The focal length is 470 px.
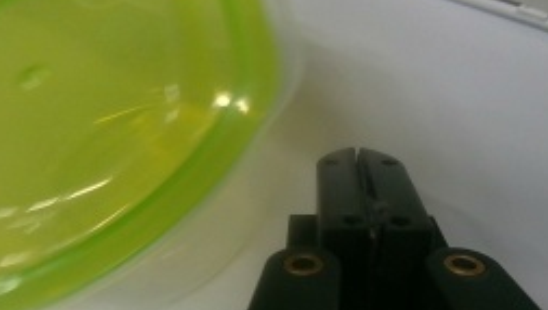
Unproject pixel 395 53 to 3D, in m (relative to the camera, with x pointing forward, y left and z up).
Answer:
(0.160, -0.042, 0.035)

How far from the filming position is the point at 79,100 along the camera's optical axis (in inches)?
6.53

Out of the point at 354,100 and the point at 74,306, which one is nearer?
the point at 74,306

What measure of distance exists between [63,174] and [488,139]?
128 mm

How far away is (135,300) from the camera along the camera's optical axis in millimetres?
127

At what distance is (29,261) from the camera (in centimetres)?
12.9

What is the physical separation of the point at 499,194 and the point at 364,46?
69 millimetres

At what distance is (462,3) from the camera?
0.164 metres

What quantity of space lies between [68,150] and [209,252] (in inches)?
2.19

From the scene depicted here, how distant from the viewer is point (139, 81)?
6.37 inches

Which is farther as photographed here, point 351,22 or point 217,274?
point 351,22

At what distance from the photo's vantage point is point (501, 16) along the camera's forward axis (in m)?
0.158

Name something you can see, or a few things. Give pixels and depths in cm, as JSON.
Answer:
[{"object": "blurred green lid", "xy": [46, 126], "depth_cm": 16.2}]

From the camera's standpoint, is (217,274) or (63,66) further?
(63,66)

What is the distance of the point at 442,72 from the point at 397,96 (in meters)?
0.018

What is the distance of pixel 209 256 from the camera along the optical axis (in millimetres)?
138

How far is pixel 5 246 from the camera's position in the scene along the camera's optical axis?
5.31 inches

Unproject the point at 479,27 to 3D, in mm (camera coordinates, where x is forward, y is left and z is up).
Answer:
(158, -71, 44)
